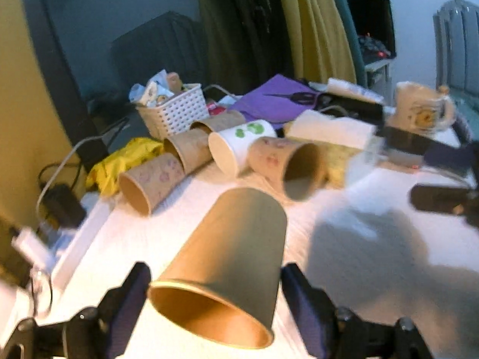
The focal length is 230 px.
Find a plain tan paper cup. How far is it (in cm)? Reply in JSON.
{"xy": [189, 146], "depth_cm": 33.6}
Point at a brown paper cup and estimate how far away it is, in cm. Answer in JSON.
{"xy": [217, 289], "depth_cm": 8.6}
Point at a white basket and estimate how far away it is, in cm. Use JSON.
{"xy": [170, 118], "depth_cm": 35.8}
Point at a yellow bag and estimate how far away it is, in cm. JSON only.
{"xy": [140, 149], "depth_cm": 36.4}
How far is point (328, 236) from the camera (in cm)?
22.3
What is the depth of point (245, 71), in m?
0.898
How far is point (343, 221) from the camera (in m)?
0.229
